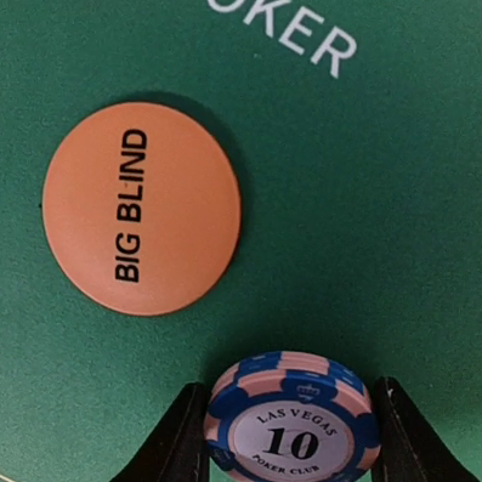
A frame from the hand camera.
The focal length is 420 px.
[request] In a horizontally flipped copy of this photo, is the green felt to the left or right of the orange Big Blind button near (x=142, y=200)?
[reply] left
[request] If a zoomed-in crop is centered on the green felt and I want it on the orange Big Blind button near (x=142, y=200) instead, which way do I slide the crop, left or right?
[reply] left
